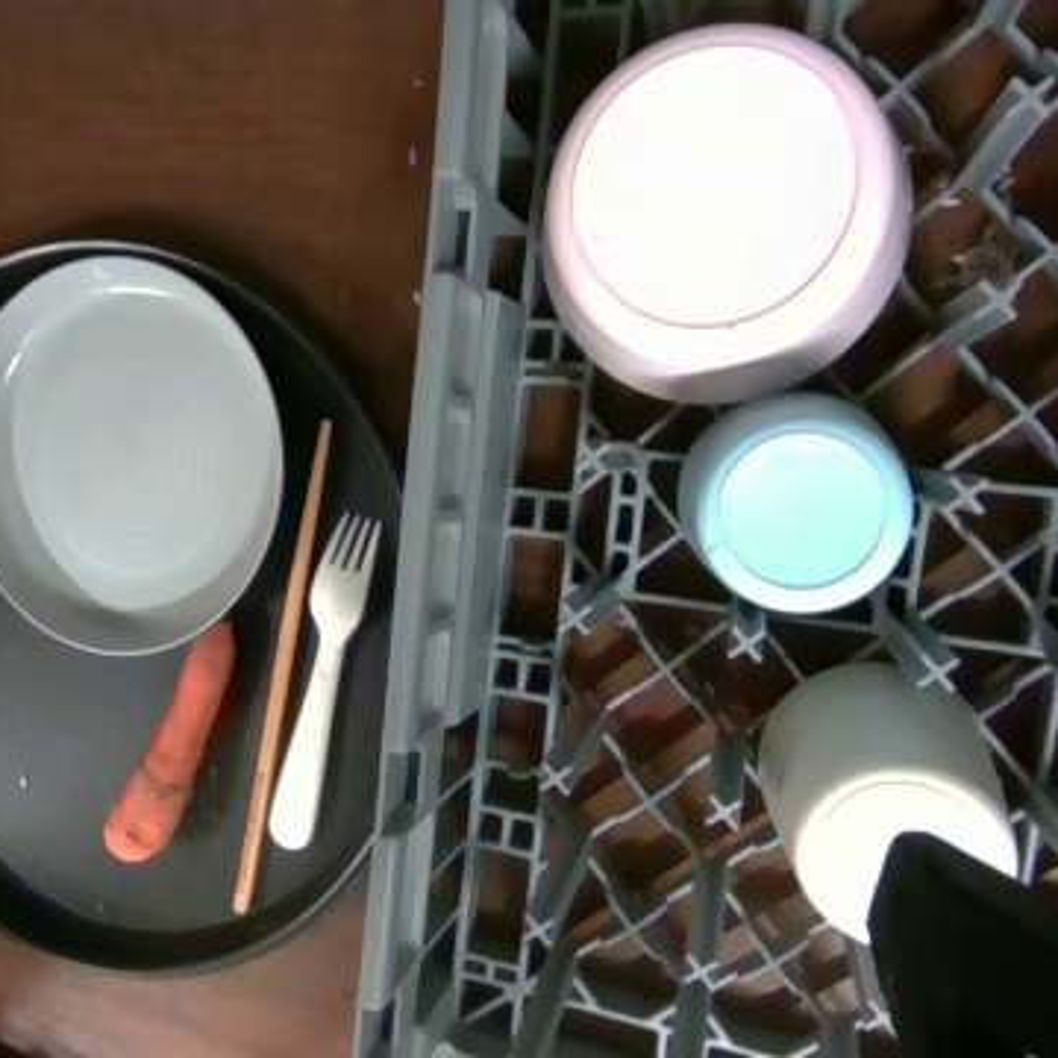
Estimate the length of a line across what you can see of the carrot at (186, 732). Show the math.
Actual span ~ 12.1 cm
Edges: (124, 861), (233, 636)
Span in pixels = sqrt((233 - 124)**2 + (861 - 636)**2) = 250 px
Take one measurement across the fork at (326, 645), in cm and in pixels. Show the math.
Actual span ~ 15.7 cm
Edges: (282, 844), (355, 519)
Span in pixels = sqrt((355 - 282)**2 + (844 - 519)**2) = 333 px
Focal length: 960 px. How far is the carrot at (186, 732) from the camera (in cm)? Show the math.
Distance = focal length * actual span / span in pixels = 960 * 12.1 / 250 = 46.5 cm
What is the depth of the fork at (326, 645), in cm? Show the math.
Distance = focal length * actual span / span in pixels = 960 * 15.7 / 333 = 45.3 cm
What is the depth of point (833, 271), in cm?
27.1
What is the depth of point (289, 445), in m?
0.44
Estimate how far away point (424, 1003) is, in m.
0.39
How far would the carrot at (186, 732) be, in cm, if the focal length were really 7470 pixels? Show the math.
Distance = focal length * actual span / span in pixels = 7470 * 12.1 / 250 = 361.5 cm
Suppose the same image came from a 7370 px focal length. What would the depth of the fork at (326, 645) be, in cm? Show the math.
Distance = focal length * actual span / span in pixels = 7370 * 15.7 / 333 = 347.5 cm
